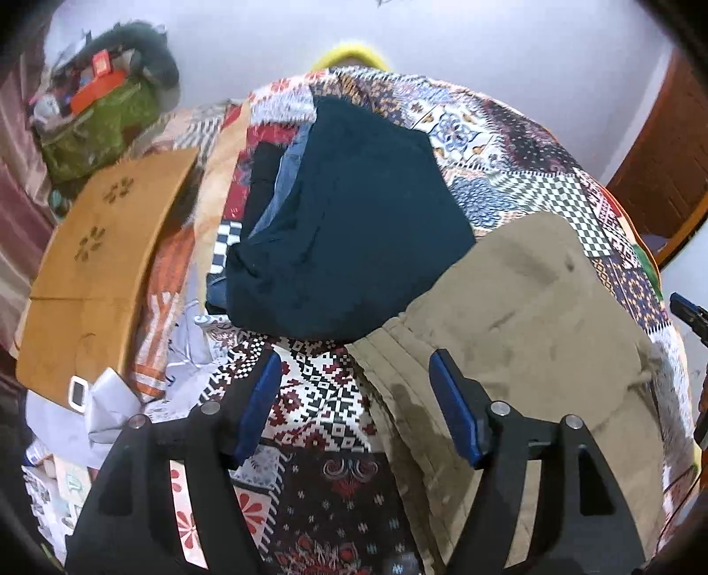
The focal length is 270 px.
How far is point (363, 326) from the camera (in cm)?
23.0
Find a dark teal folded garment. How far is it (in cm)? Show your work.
Pixel: (354, 230)
Edges: (284, 202), (429, 288)
Apparent size = √((429 − 284)² + (288 − 202)²) = 169 px
Actual size ≈ 16.6 cm
Distance = focal length × actual size / apparent size = 270 × 16.6 / 169 = 26.5 cm
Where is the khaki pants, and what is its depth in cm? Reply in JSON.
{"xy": [531, 318], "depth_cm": 17.2}
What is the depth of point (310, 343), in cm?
26.1
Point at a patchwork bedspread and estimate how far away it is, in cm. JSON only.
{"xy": [328, 407], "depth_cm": 19.9}
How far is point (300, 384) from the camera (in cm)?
23.0
